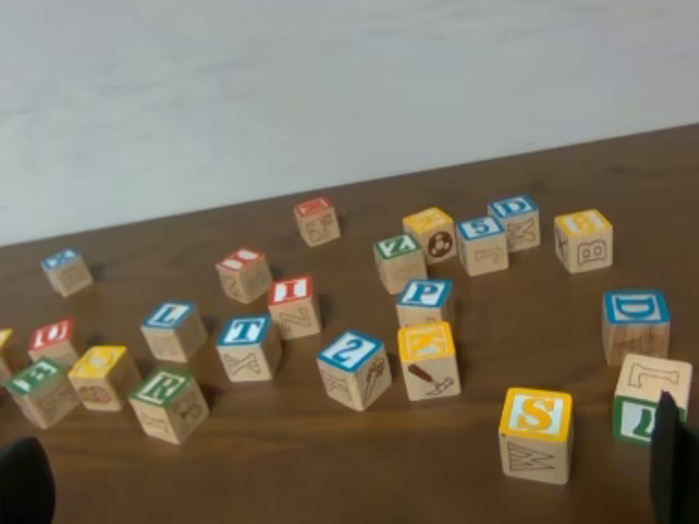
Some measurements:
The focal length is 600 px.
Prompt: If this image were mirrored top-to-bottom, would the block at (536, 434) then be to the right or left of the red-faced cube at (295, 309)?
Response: right

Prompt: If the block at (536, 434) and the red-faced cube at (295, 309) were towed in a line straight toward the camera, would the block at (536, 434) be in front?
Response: yes

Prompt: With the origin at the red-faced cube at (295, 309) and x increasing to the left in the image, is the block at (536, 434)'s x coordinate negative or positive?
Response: negative

